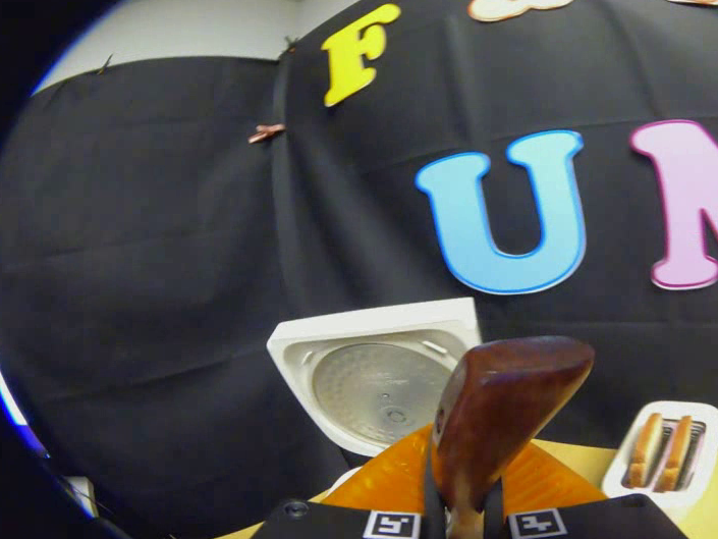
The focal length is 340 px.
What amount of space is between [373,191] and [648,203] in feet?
1.799

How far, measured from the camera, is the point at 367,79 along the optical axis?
670 millimetres

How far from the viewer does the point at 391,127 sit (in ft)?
2.142

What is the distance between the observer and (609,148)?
368 millimetres

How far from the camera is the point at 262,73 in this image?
92.9 cm

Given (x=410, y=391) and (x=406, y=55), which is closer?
(x=410, y=391)

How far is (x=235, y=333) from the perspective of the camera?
103.7 centimetres

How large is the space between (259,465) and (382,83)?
134.0cm

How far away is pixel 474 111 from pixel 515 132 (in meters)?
0.093

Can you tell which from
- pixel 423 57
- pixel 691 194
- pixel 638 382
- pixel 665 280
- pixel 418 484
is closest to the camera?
pixel 418 484

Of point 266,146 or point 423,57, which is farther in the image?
point 266,146

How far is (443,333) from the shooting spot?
29.5cm

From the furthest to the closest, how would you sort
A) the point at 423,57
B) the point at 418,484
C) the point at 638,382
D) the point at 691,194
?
the point at 423,57 → the point at 638,382 → the point at 691,194 → the point at 418,484

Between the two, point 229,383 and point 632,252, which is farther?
point 229,383

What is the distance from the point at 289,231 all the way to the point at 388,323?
0.659 m

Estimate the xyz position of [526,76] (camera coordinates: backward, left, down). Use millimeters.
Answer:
(-418, -252, -385)

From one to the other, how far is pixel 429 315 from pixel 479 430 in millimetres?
240

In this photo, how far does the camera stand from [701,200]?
0.896ft

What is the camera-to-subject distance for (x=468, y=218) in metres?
0.566

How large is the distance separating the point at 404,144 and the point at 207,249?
72.1 centimetres

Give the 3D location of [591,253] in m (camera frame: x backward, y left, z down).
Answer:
(-0.427, -0.364, -0.033)

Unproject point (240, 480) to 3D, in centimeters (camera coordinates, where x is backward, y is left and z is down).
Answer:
(-87.5, 50.0, 80.2)

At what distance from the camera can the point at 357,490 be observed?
8.3 centimetres
